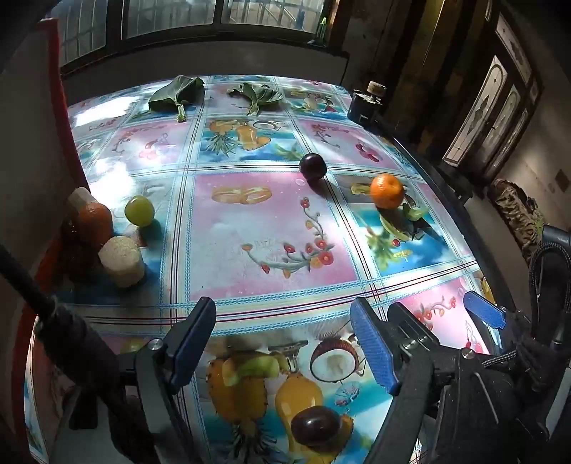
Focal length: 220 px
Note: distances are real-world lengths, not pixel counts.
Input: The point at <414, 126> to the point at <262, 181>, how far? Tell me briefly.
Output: Approximately 1369 mm.
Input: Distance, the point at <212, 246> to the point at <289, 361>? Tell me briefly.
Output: I'd say 96 mm.
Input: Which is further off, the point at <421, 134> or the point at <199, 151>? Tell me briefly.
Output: That's the point at <421, 134>.
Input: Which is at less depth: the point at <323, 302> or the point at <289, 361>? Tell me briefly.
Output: Pretty sure it's the point at <289, 361>.
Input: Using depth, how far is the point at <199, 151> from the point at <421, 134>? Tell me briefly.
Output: Somewhere around 1492 mm.
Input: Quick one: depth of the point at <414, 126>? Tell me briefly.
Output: I'd say 1061 mm.
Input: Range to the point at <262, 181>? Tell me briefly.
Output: Looks like 207 mm.
